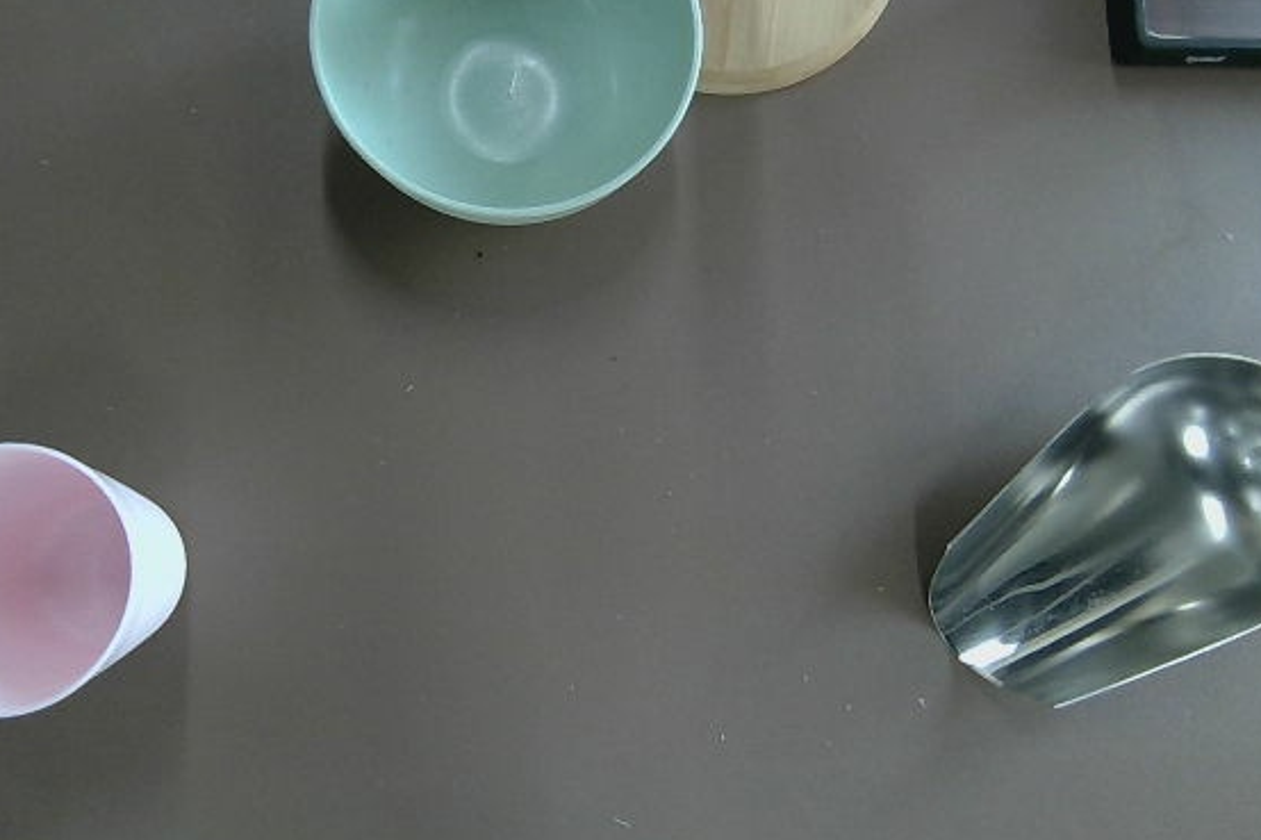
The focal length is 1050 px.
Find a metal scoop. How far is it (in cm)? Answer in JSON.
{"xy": [1132, 552], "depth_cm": 37.4}
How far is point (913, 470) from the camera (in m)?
0.402
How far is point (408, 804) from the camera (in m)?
0.374
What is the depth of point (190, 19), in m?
0.413
